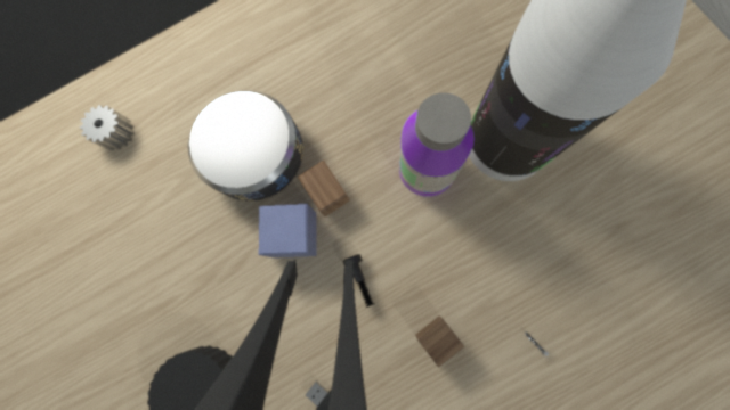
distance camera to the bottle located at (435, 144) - 21 centimetres
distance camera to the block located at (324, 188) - 29 centimetres
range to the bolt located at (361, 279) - 28 centimetres
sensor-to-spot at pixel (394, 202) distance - 30 centimetres
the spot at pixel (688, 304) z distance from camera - 27 centimetres
